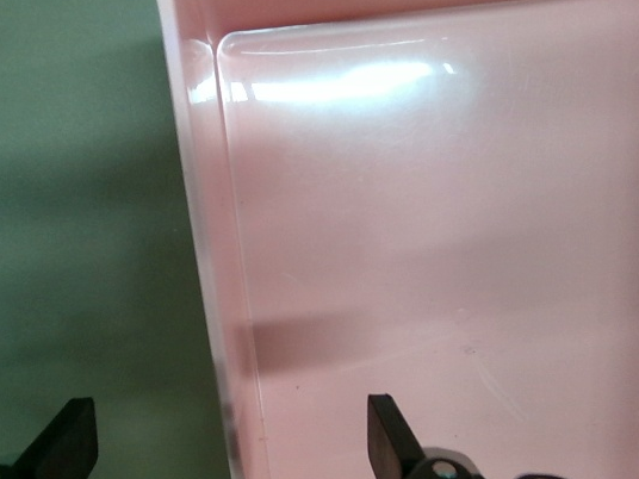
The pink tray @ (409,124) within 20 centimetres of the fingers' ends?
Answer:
Yes.
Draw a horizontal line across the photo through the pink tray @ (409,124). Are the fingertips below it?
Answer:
Yes.
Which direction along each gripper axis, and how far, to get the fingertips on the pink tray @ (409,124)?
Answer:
8.0 centimetres to the right, then 10.5 centimetres up, then 6.2 centimetres forward.
